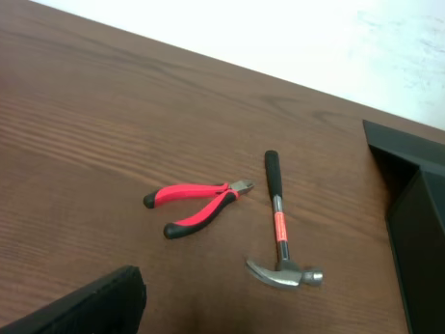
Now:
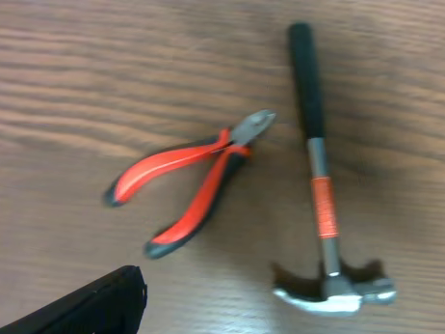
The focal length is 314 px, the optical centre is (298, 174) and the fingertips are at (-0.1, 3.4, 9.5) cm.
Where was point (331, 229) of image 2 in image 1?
[284, 237]
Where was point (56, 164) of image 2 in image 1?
[113, 181]
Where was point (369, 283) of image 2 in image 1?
[307, 270]
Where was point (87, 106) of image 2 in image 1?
[143, 160]
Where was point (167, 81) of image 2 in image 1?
[194, 160]
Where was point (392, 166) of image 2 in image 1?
[320, 222]
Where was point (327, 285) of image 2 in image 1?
[281, 264]
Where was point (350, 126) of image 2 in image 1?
[296, 200]
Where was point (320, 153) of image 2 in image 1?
[279, 203]
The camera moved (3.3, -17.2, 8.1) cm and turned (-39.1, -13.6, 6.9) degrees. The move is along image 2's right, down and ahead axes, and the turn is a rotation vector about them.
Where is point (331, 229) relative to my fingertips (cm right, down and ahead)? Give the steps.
Match in image 1: (284, 237)
Lens distortion: small
Without the rotation = (284, 237) rotated by (39.1, 13.6, -6.9) degrees = (359, 3)
Parallax in y = 3 - 229 = -226 px
Pixels from centre = 3 - 174 = -171 px
Depth = (focal length * move down - pixels from centre * move ahead) / parallax = (314 * (-17.2) - (-171) * 8.1) / (-226) = (-5400.8 - (-1385.1)) / (-226) = -4015.7 / (-226) = 17.8 cm
Right of the camera = (x - centre x) * depth / focal length = (331 - 298) * 17.8 / 314 = 1.9 cm
Down from the camera = (y - centre y) * depth / focal length = (229 - 174) * 17.8 / 314 = 3.1 cm
From the fingertips = (right, down, depth) - fingertips = (1.9, 3.1, 17.8) - (-0.1, 3.4, 9.5) = (2.0, -0.3, 8.3) cm
Between the fingers? no
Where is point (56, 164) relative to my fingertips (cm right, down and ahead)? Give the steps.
Match in image 1: (113, 181)
Lens distortion: small
Without the rotation = (113, 181) rotated by (39.1, 13.6, -6.9) degrees = (165, -32)
Parallax in y = -32 - 164 = -196 px
Pixels from centre = -32 - 174 = -206 px
Depth = (focal length * move down - pixels from centre * move ahead) / parallax = (314 * (-17.2) - (-206) * 8.1) / (-196) = (-5400.8 - (-1668.6)) / (-196) = -3732.2 / (-196) = 19.0 cm
Right of the camera ~ -14.8 cm
Down from the camera ~ -0.6 cm
From the fingertips = (right, down, depth) - fingertips = (-14.8, -0.6, 19.0) - (-0.1, 3.4, 9.5) = (-14.7, -4.0, 9.5) cm
Between the fingers? no
